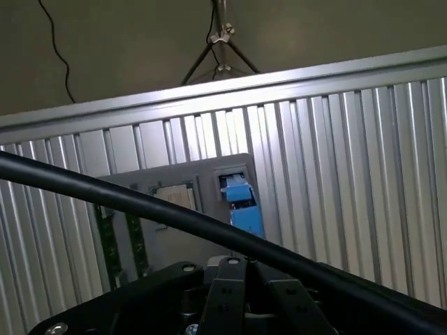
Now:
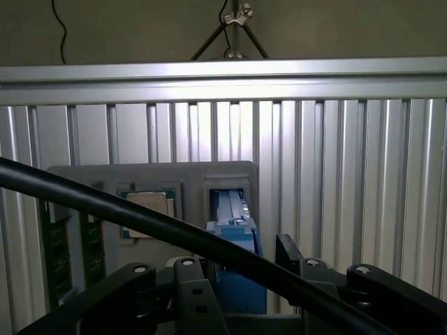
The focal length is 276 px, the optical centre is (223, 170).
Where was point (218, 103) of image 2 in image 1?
[216, 112]
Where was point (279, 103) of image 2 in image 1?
[262, 106]
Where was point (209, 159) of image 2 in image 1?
[215, 155]
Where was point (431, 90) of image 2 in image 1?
[375, 81]
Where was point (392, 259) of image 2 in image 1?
[367, 214]
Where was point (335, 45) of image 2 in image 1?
[314, 47]
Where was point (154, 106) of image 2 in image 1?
[168, 121]
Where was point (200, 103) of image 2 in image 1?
[203, 114]
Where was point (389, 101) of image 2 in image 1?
[345, 93]
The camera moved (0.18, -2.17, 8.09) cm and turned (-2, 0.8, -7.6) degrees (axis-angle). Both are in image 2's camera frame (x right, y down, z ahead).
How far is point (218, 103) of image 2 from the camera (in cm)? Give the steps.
Same point in image 1: (216, 112)
Lens distortion: small
Corrected for the turn = (216, 112) rotated by (2, -0.8, 7.6) degrees = (221, 101)
Disparity in x = 221 - 218 = 3 px, too small to triangulate
Depth by eye ≈ 26.3 cm
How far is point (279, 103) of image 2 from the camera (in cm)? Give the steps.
Same point in image 1: (262, 106)
Lens distortion: small
Corrected for the turn = (262, 106) rotated by (2, -0.8, 7.6) degrees = (267, 101)
Disparity in x = 267 - 279 = -12 px
Pixels from centre = 267 - 223 = 44 px
Depth = (focal length × move right - pixels from centre × move ahead) / disparity = (276 × 0.18 - 44 × 8.09) / (-12) = (49.68 - 355.96) / (-12) = -306.28 / (-12) = 25.5 cm
